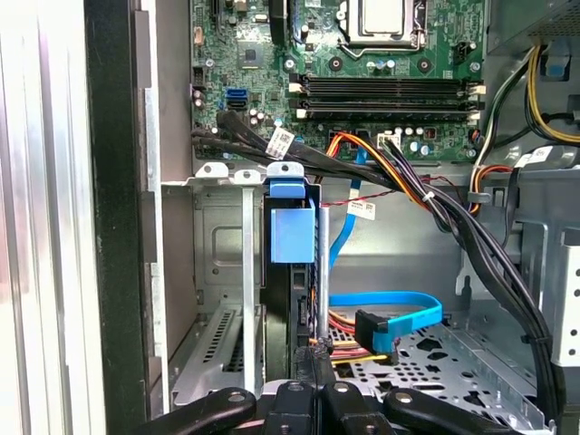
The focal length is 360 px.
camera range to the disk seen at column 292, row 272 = 17.7 cm
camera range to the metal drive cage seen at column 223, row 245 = 32.5 cm
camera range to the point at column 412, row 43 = 29.6 cm
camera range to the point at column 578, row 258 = 16.9 cm
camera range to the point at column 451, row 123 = 30.6 cm
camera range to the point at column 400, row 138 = 28.3 cm
